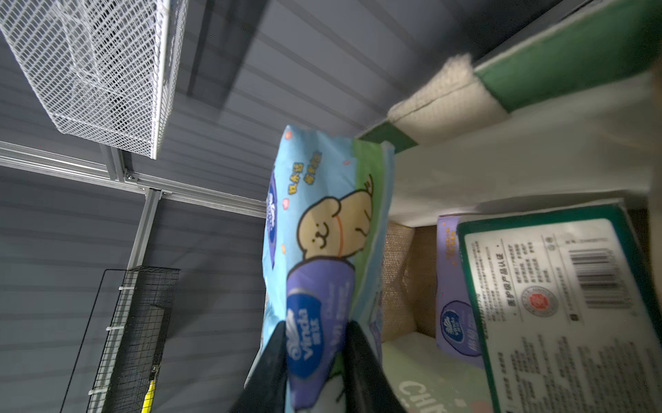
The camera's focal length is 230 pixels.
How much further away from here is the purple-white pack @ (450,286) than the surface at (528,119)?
The difference in camera distance, the purple-white pack @ (450,286) minus the surface at (528,119), is 14.7 cm.

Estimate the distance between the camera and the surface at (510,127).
In camera coordinates, the surface at (510,127) has a depth of 9.9 cm.

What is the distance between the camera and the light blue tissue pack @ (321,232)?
The light blue tissue pack @ (321,232) lies at roughly 7.8 cm from the camera.

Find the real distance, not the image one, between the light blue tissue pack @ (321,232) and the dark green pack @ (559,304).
A straight line from the light blue tissue pack @ (321,232) to the dark green pack @ (559,304) would be 16.5 cm long.

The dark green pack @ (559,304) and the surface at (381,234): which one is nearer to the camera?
Measured from the camera, the closer of the dark green pack @ (559,304) and the surface at (381,234) is the surface at (381,234).

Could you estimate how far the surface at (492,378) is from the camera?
In this image, the depth of the surface at (492,378) is roughly 15.6 cm.

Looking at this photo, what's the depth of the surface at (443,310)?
Along the camera's viewing axis, the surface at (443,310) is 24.3 cm out.

